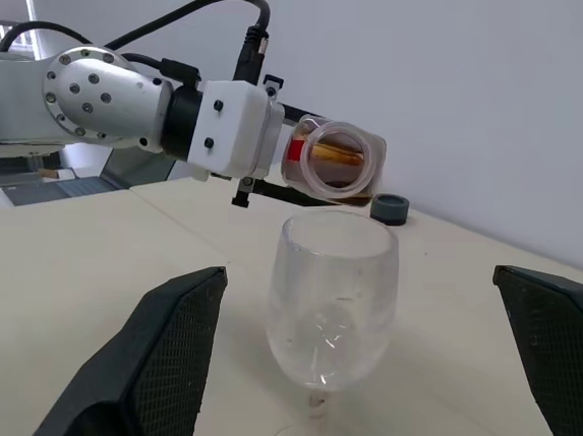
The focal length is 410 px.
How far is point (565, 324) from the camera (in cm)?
7.5
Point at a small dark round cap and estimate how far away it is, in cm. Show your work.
Pixel: (390, 208)
Edge pixels: (370, 209), (408, 209)
Size in the image = 408 - 370 = 38 px
True size ≈ 6.1 cm
Distance = focal length · true size / size in the image = 410 · 6.1 / 38 = 65.8 cm
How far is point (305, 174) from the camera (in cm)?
21.0
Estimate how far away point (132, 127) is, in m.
0.238
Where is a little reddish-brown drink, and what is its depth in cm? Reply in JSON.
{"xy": [336, 154], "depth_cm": 21.1}
